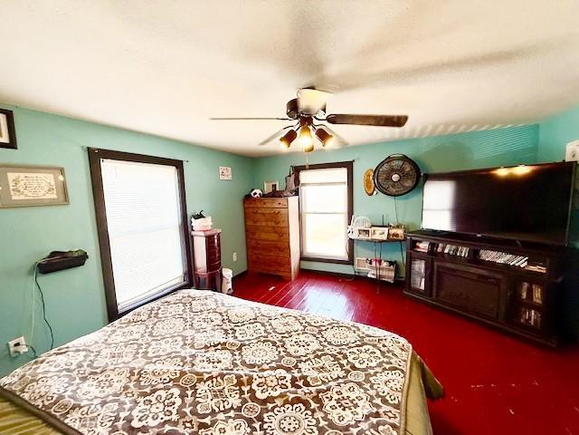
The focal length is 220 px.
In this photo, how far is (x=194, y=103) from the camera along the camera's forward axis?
1794mm

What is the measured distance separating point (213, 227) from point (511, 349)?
3.67 metres

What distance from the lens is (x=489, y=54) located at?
4.07ft

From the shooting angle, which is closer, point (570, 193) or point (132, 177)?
point (570, 193)

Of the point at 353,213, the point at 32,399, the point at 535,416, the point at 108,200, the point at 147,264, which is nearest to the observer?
the point at 32,399

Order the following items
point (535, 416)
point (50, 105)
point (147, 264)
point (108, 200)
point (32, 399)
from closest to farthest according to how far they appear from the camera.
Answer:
1. point (32, 399)
2. point (535, 416)
3. point (50, 105)
4. point (108, 200)
5. point (147, 264)

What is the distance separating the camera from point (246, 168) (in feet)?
13.7

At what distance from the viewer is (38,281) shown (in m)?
1.81

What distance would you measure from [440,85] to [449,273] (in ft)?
6.67

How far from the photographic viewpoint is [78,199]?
2.05 metres

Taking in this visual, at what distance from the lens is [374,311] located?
2732 millimetres

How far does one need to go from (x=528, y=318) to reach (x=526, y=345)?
0.25 m

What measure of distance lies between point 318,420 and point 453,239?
97.7 inches

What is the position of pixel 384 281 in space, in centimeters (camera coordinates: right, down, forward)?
(148, 100, 349)

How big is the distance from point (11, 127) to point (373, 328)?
118 inches

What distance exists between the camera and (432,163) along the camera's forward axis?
10.1ft

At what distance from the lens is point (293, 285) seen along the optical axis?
362cm

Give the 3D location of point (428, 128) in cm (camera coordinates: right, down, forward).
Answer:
(165, -106, 265)

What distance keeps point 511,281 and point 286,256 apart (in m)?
2.70

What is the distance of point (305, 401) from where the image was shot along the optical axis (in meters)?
0.93

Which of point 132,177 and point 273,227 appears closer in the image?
point 132,177

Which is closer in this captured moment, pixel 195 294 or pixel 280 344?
pixel 280 344

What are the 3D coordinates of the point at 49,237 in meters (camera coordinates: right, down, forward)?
(-2.02, 0.17, 1.88)
